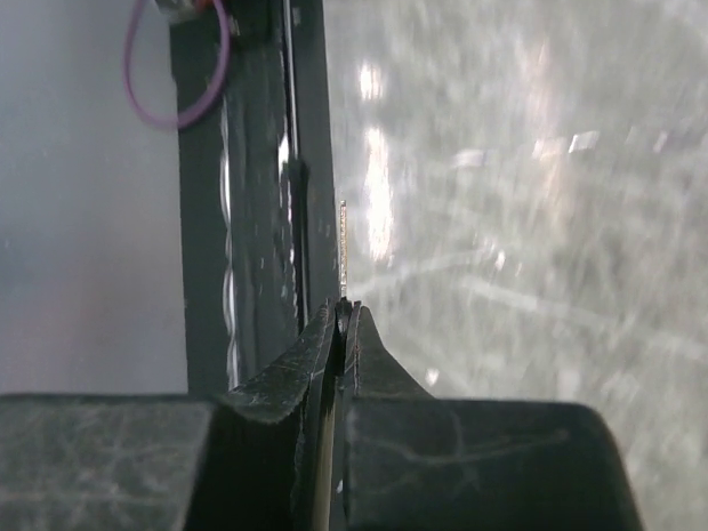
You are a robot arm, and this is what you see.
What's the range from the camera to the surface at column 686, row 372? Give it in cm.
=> 31 cm.
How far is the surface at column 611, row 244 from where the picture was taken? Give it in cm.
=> 33 cm.
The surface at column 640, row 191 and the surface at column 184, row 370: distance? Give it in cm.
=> 41 cm.
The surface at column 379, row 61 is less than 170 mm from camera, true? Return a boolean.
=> False
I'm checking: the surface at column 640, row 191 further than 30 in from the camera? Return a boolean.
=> False
